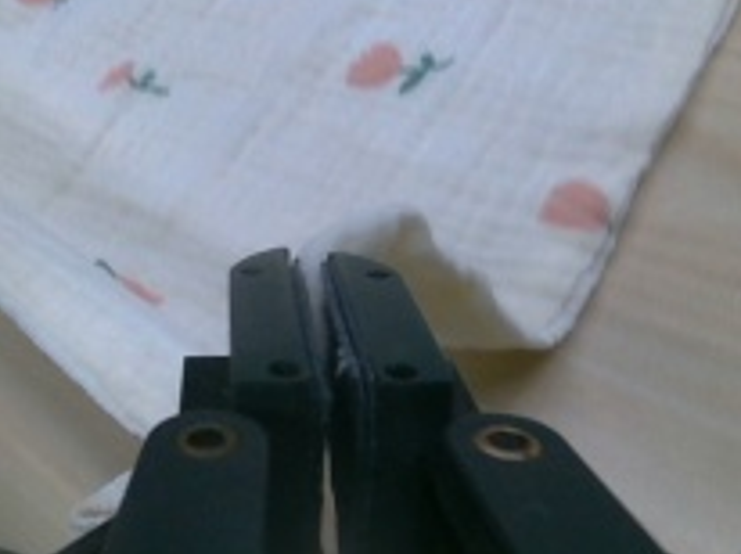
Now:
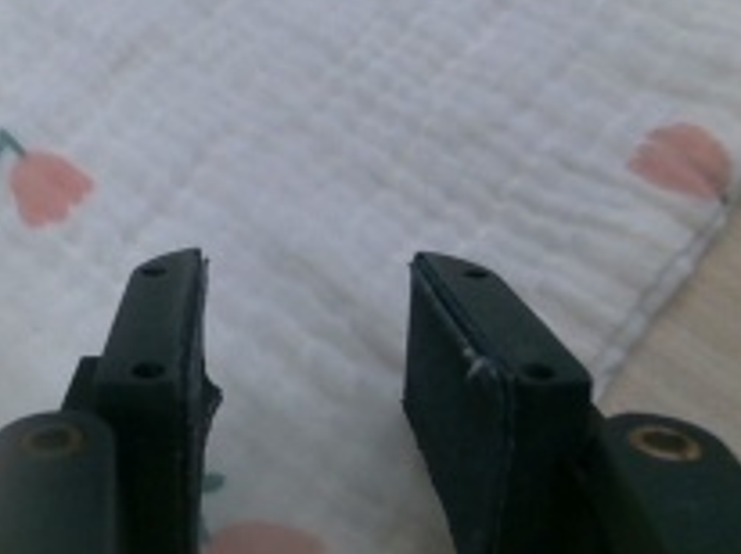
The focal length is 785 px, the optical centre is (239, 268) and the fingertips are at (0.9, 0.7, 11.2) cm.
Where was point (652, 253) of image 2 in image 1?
[565, 274]
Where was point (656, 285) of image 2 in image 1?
[573, 295]
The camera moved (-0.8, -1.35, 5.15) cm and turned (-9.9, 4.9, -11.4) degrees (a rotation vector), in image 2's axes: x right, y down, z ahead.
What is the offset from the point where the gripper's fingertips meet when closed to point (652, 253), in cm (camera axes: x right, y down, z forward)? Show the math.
Same point in image 1: (565, 274)
Lens distortion: small
With the camera's turn undone = (565, 274) rotated by (9.9, -4.9, 11.4) degrees = (497, 197)
Disparity in x = 497 - 652 = -155 px
Pixels from centre = 497 - 239 = 258 px
Depth = (focal length · move right - pixels from centre · move ahead) / disparity = (785 · (-0.8) - 258 · 5.15) / (-155) = (-628 - 1328.7) / (-155) = -1956.7 / (-155) = 12.6 cm
Right of the camera = (x - centre x) · depth / focal length = (652 - 239) · 12.6 / 785 = 6.6 cm
Down from the camera = (y - centre y) · depth / focal length = (253 - 268) · 12.6 / 785 = -0.2 cm
Offset = (right, down, depth) - fingertips = (6.6, -0.2, 12.6) - (0.9, 0.7, 11.2) = (5.7, -0.9, 1.4) cm
If I closed now, would that point be between the fingertips? no
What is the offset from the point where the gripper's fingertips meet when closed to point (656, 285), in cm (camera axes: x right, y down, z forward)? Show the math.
Same point in image 1: (573, 295)
Lens distortion: small
With the camera's turn undone = (573, 295) rotated by (9.9, -4.9, 11.4) degrees = (499, 218)
Disparity in x = 499 - 656 = -157 px
Pixels from centre = 499 - 239 = 260 px
Depth = (focal length · move right - pixels from centre · move ahead) / disparity = (785 · (-0.8) - 260 · 5.15) / (-157) = (-628 - 1339) / (-157) = -1967 / (-157) = 12.5 cm
Right of the camera = (x - centre x) · depth / focal length = (656 - 239) · 12.5 / 785 = 6.6 cm
Down from the camera = (y - centre y) · depth / focal length = (285 - 268) · 12.5 / 785 = 0.3 cm
Offset = (right, down, depth) - fingertips = (6.6, 0.3, 12.5) - (0.9, 0.7, 11.2) = (5.7, -0.4, 1.3) cm
If I closed now, would that point be between the fingertips? no
